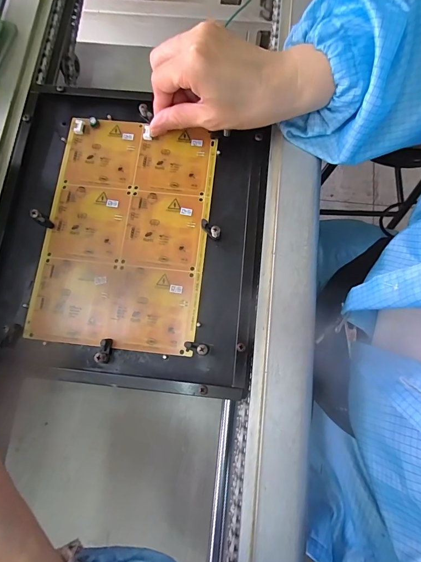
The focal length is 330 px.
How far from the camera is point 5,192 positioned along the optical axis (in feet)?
0.995

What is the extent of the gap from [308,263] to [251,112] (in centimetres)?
13.1

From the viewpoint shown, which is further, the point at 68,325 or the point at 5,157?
the point at 5,157

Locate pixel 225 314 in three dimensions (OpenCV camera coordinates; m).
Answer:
(0.013, 0.028, 0.277)

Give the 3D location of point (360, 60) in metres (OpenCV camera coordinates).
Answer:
(0.112, -0.164, 0.242)

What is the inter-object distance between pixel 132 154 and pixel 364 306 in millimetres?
247

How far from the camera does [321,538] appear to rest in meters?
0.352

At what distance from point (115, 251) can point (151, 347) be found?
0.296ft

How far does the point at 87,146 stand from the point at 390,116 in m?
0.271

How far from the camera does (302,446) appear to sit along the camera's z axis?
246 millimetres

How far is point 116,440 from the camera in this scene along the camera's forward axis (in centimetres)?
38.1

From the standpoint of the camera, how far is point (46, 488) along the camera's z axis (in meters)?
0.336

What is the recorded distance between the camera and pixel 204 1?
0.682 m

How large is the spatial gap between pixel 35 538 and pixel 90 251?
0.199 meters

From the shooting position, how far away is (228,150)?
0.999 feet

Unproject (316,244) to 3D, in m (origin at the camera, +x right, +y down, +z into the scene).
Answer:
(0.091, -0.031, 0.280)

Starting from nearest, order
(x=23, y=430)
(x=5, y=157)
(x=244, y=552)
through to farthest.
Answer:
1. (x=244, y=552)
2. (x=5, y=157)
3. (x=23, y=430)

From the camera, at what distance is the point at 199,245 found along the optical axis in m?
0.288

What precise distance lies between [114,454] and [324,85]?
0.418 meters

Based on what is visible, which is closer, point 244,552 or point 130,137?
point 244,552

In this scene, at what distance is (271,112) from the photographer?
0.864 feet

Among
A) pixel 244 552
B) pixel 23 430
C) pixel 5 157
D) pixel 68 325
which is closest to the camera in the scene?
pixel 244 552

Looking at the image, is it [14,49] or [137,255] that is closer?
[137,255]
